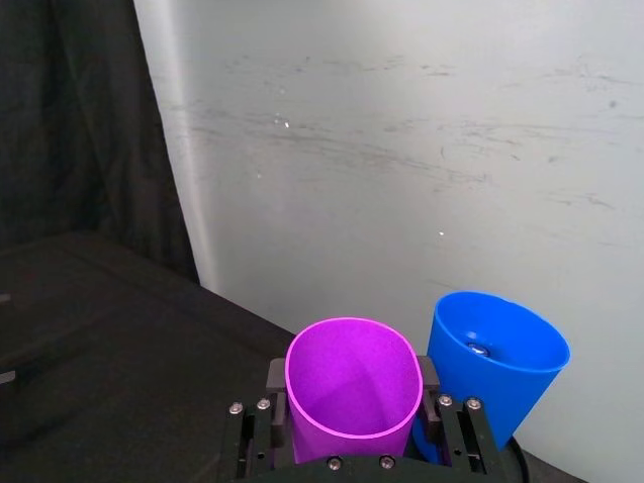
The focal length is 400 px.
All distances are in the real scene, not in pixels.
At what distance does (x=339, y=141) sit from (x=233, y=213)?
0.367m

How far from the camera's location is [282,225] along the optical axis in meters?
0.860

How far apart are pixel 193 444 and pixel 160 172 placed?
2.293 feet

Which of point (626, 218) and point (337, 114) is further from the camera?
point (337, 114)

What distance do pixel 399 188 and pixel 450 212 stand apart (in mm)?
91

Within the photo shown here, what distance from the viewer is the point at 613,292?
516mm

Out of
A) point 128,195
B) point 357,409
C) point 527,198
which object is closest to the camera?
point 357,409

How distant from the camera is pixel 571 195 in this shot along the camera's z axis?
0.506 metres

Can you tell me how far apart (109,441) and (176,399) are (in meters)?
0.063

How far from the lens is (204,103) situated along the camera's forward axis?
87.6 centimetres

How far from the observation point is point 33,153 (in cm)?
71.4

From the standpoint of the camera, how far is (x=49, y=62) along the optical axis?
0.698 meters

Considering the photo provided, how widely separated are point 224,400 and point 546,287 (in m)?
0.461

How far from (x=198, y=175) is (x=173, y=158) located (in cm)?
7.2

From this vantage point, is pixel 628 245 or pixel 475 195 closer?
pixel 628 245

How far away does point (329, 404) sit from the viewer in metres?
0.176

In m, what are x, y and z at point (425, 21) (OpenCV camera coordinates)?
(0.141, -0.302, 0.542)

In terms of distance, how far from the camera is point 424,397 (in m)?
0.144

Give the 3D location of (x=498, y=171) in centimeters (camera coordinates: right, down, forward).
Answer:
(24.6, -9.8, 55.1)

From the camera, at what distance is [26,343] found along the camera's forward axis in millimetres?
455

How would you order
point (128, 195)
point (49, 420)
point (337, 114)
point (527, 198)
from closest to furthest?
1. point (49, 420)
2. point (527, 198)
3. point (337, 114)
4. point (128, 195)

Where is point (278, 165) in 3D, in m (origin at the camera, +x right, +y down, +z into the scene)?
(-0.088, -0.154, 0.803)

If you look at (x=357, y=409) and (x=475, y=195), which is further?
(x=475, y=195)
